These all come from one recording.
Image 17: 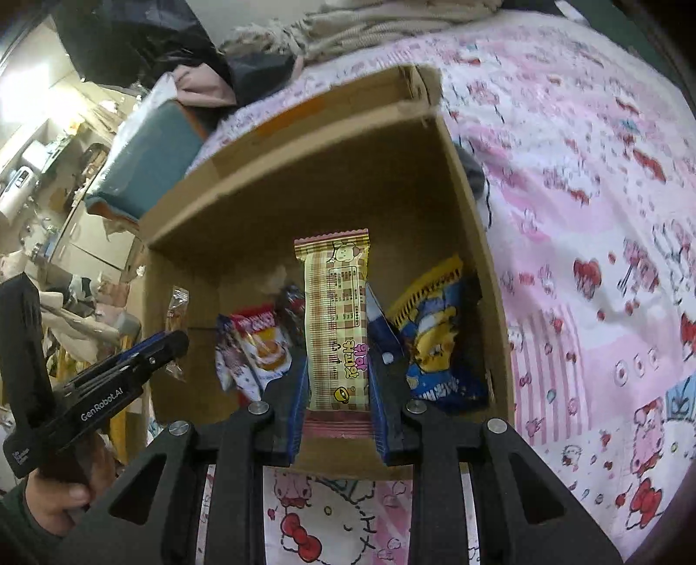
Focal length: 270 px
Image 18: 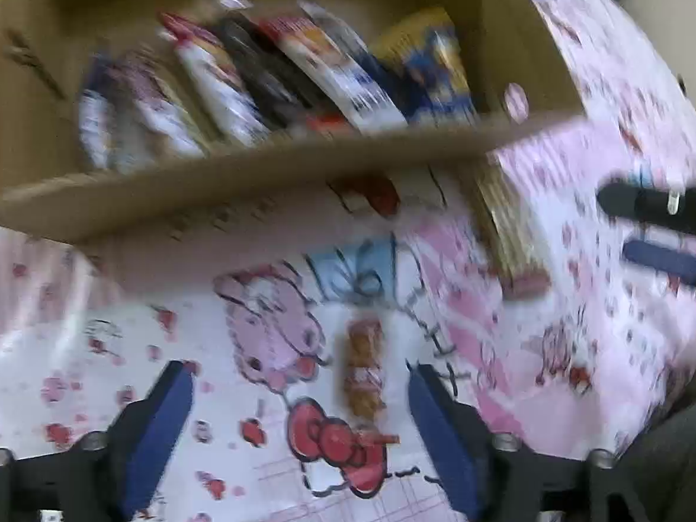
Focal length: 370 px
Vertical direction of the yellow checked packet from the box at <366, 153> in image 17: down
